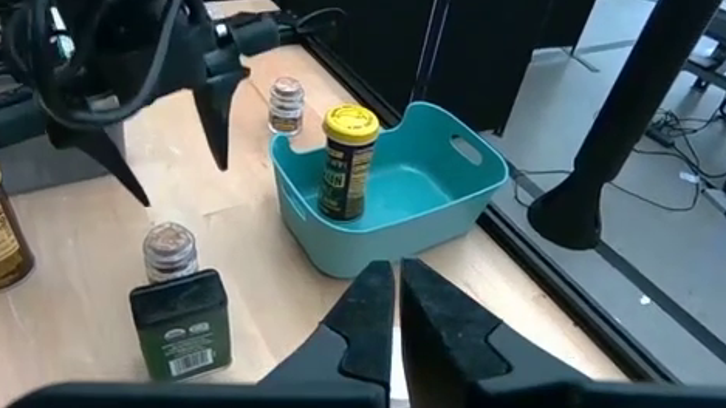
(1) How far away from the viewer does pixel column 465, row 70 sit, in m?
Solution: About 1.846 metres from the camera.
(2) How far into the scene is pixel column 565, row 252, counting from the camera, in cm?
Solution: Roughly 176.7 centimetres.
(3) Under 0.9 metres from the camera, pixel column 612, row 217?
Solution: no
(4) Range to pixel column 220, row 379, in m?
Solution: Pixel column 220, row 379 sits about 0.363 metres away.
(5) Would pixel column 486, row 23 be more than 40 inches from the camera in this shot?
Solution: yes
